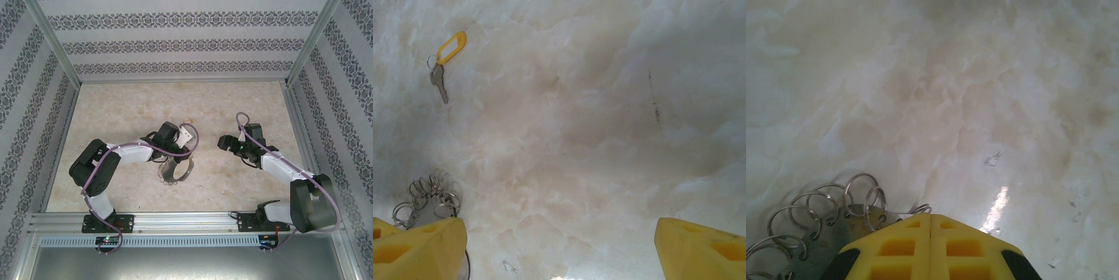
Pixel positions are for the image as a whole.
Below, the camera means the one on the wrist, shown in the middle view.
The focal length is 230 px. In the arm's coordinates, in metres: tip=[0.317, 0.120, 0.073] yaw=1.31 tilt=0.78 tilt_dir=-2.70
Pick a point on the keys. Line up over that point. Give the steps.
Keys: at (440, 81)
Where the gripper would land: (614, 207)
Error right in the image ≈ -0.197 m
Error up in the image ≈ 0.123 m
Image right, in the arm's axes = (cos(yaw), sin(yaw)) = (cos(1.31), sin(1.31)) = (0.258, 0.966)
Image up, in the arm's axes = (-sin(yaw), cos(yaw)) = (-0.966, 0.258)
Move = error right × image right + error up × image up = -0.197 × (0.258, 0.966) + 0.123 × (-0.966, 0.258) = (-0.170, -0.159) m
New position = tip + move = (0.317, 0.120) + (-0.170, -0.159) = (0.147, -0.039) m
Length of the move = √((-0.170)² + (-0.159)²) = 0.233 m
Already lined up (within 0.02 m)? 0.233 ≥ 0.02, so no
